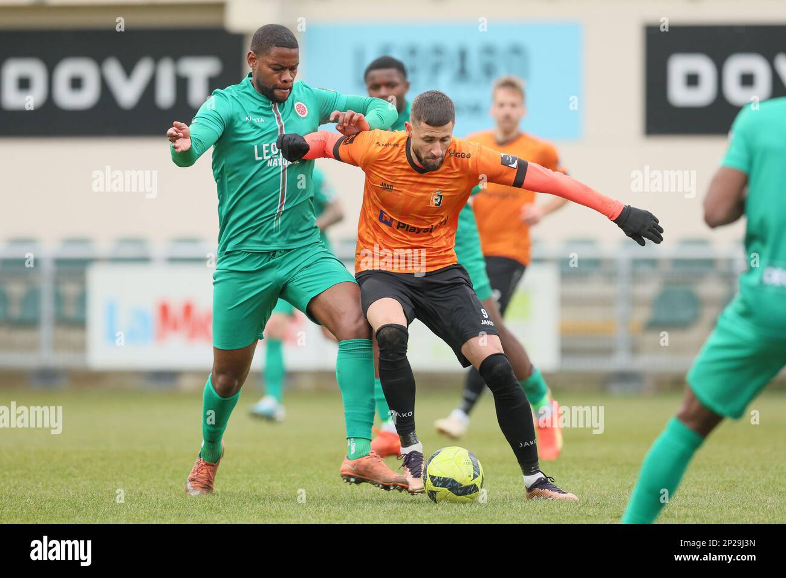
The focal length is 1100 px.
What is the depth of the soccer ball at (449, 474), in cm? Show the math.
Edge pixels: (422, 476), (483, 476)
Actual size ≈ 31.7 cm
Apparent size = 483 − 422 = 61 px
Distance from the camera = focal length × actual size ÷ apparent size = 1100 × 31.7 ÷ 61 = 571.6 cm
